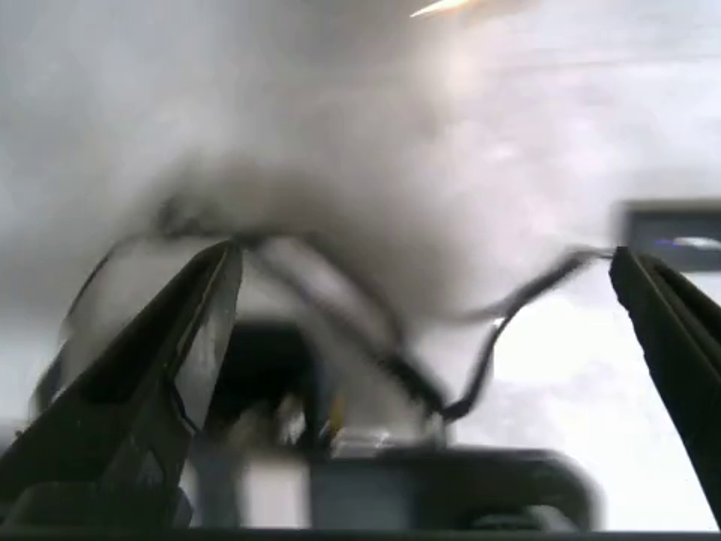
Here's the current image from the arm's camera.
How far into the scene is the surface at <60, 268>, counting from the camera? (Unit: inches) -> 37.0 in
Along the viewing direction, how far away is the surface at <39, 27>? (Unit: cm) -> 86.8 cm
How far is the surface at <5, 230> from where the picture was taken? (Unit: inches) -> 37.3 in
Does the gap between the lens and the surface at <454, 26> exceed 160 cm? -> no
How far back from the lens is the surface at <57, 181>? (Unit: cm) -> 91.1 cm
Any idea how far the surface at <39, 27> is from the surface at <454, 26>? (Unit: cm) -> 70.1 cm
